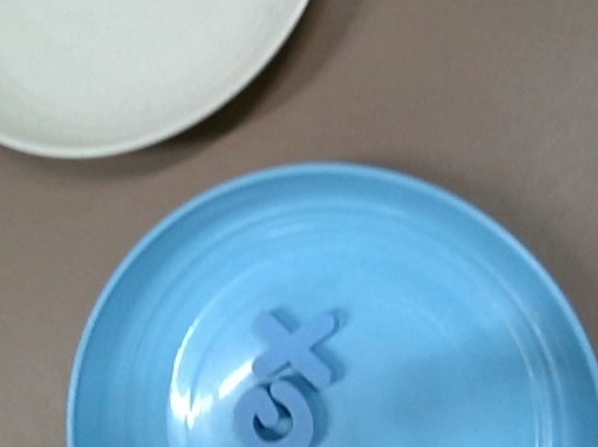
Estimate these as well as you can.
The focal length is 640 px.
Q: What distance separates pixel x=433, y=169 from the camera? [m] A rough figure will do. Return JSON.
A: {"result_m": 0.24}
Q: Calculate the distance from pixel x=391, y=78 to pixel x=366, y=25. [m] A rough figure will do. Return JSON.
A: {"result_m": 0.02}
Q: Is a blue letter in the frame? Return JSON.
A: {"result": true}
